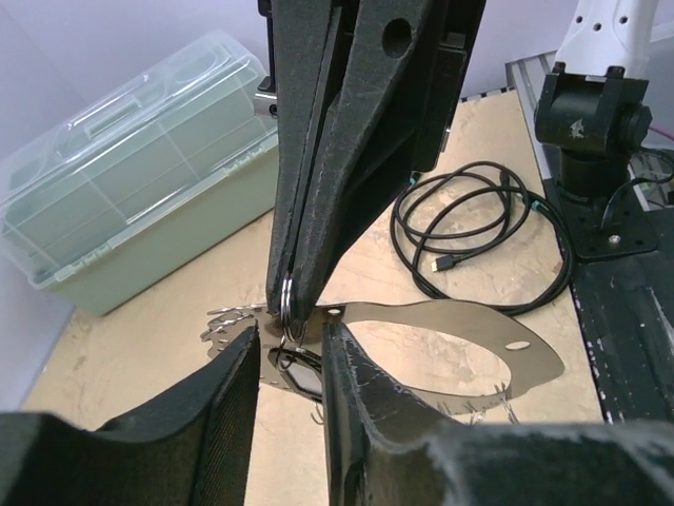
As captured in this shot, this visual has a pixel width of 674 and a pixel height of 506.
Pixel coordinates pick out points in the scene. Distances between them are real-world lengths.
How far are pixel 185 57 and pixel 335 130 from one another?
1.983 ft

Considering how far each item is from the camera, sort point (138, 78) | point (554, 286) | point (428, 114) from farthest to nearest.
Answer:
point (138, 78) → point (554, 286) → point (428, 114)

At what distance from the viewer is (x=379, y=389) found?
0.09 m

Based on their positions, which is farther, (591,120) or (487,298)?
(487,298)

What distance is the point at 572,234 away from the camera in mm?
474

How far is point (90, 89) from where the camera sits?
0.81 meters

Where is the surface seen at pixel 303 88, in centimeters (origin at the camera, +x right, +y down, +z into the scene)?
(-0.9, -4.6, 12.5)

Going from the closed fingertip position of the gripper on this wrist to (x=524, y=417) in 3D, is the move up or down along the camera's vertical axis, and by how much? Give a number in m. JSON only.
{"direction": "down", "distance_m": 0.115}

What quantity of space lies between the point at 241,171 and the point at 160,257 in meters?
0.17

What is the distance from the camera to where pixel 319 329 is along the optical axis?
0.14m

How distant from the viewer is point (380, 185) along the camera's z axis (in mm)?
163

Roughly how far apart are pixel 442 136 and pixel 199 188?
0.48 m

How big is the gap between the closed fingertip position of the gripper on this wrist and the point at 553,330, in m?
0.36

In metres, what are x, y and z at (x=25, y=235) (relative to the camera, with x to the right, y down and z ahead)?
(-0.391, -0.022, 0.550)

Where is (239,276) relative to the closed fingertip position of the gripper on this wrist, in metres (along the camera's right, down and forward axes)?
(-0.122, 0.007, 0.475)

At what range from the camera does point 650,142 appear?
1.697ft

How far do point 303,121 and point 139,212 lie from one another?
52.7 cm

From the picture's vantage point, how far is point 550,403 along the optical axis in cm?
38.9

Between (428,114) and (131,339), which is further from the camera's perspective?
(131,339)

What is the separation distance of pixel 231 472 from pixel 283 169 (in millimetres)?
79

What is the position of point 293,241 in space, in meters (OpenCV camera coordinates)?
(-0.012, -0.003, 0.127)

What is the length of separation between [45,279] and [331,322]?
58.1 cm

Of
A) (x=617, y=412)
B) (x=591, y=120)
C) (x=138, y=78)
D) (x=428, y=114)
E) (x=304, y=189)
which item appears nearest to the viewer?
(x=304, y=189)

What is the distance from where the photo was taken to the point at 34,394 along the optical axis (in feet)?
2.04

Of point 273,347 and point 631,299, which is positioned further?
point 631,299

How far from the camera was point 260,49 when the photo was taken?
2.377ft

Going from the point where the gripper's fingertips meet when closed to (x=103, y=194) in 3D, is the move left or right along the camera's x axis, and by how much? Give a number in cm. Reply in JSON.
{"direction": "left", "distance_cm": 28.2}
